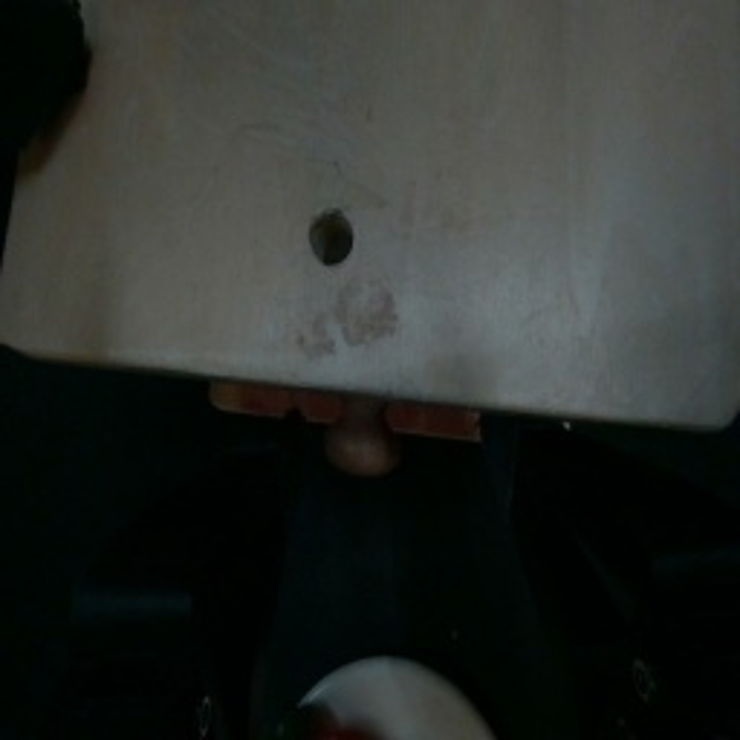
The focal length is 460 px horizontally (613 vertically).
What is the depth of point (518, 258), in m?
0.09
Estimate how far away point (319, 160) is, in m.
0.10
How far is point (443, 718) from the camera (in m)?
0.18
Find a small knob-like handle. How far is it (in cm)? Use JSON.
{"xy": [356, 449], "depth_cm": 13.6}
